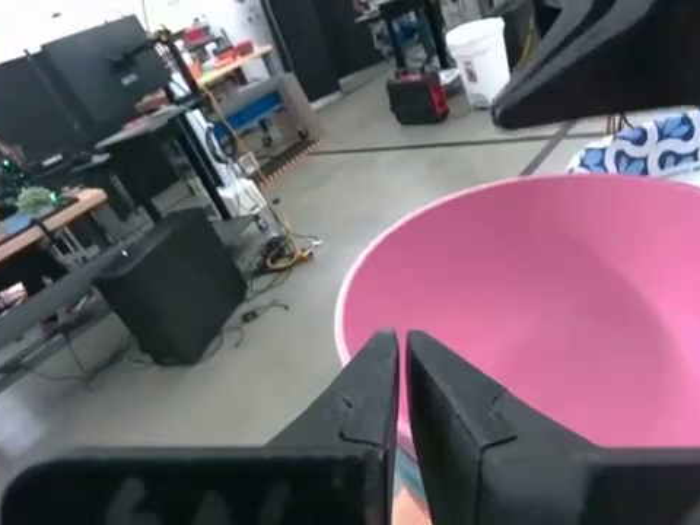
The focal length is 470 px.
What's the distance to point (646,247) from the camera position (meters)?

0.18 meters.

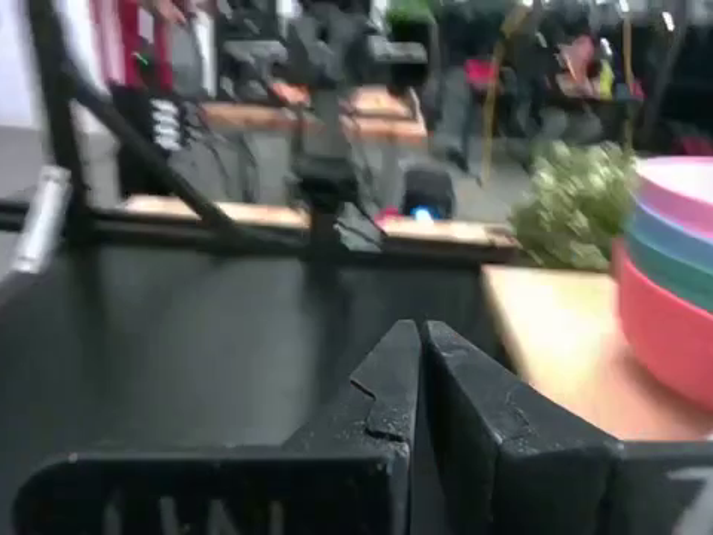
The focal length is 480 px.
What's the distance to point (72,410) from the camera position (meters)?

0.47 meters.

